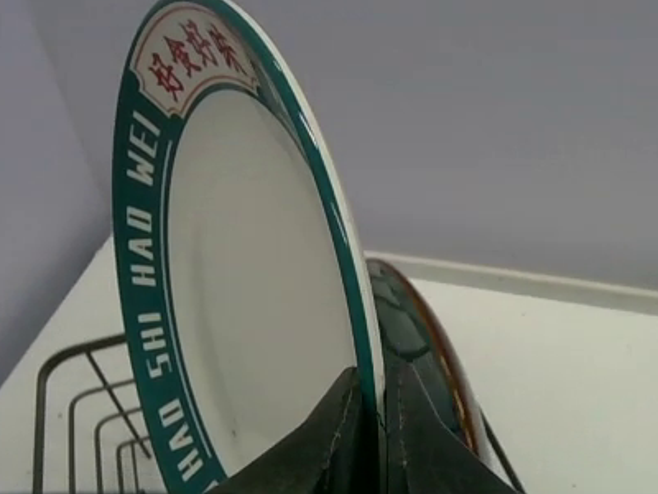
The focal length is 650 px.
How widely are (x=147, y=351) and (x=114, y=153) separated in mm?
80

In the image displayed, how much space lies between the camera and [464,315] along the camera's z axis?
1.909 ft

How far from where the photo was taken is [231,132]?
203 mm

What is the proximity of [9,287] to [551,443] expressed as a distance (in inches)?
18.77

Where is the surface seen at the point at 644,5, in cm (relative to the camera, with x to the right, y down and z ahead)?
(21.6, -16.6, 43.5)

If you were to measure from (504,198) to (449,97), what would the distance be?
0.109 meters

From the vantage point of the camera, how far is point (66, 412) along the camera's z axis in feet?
1.732

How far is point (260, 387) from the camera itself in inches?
8.70

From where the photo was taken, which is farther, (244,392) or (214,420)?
(214,420)

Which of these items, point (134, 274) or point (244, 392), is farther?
point (134, 274)

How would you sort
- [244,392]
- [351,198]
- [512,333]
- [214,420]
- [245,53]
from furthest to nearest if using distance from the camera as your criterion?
[351,198]
[512,333]
[214,420]
[244,392]
[245,53]

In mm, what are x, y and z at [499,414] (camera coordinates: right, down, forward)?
(136, 133, 502)

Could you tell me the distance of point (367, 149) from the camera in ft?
1.913

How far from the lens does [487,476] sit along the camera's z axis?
0.081 metres

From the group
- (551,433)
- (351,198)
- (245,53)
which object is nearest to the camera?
(245,53)

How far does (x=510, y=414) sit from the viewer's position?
50.1cm

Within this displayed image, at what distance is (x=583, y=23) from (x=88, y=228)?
506 mm

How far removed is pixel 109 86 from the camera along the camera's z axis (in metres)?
0.613

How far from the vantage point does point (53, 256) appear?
2.114 ft

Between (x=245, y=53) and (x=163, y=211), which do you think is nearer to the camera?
(x=245, y=53)

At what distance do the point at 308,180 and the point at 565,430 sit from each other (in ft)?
1.319

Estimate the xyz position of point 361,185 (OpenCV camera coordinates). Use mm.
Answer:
(31, -57, 611)

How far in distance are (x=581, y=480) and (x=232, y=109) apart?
0.397 meters
